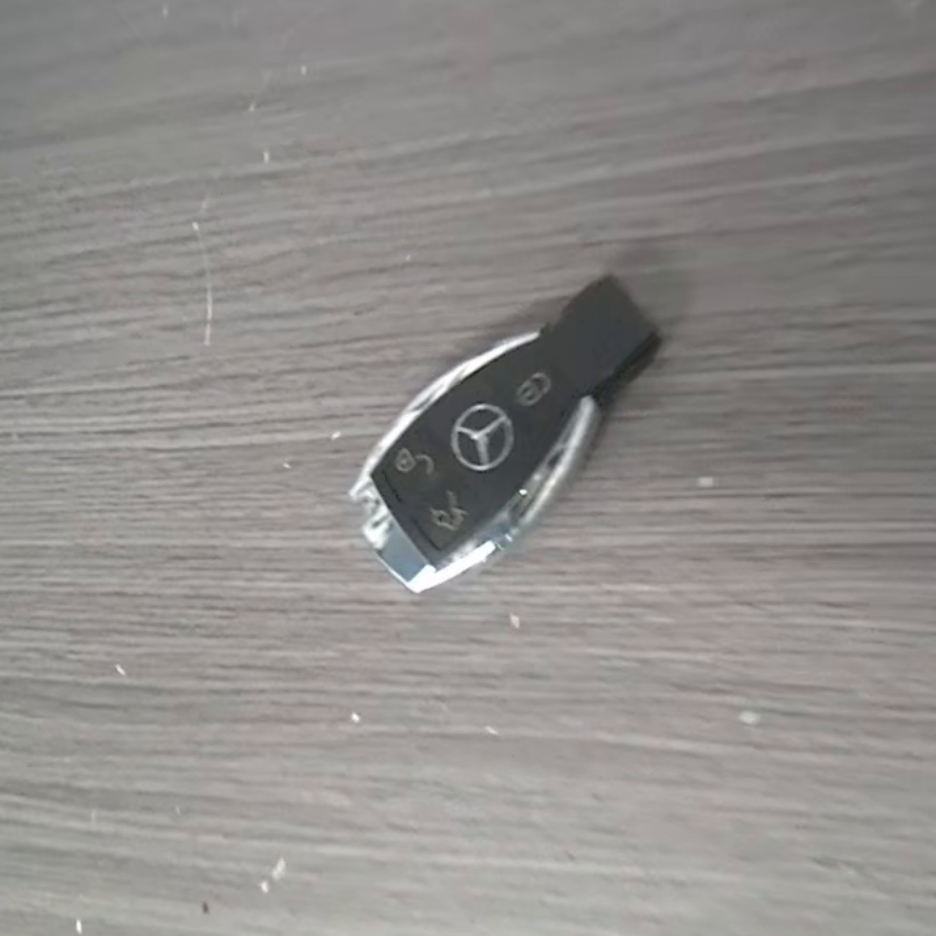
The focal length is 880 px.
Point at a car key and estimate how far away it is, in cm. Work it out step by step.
Location: (485, 444)
Edges: (379, 556), (632, 302)
Size in the image = sqrt((632 - 379)^2 + (556 - 302)^2) = 359 px
Physical size ≈ 7.5 cm
Depth = focal length * physical size / size in the image = 880 * 7.5 / 359 = 18.4 cm
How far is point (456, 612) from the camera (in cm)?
20.3
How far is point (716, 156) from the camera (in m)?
0.19
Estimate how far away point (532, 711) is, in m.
0.20
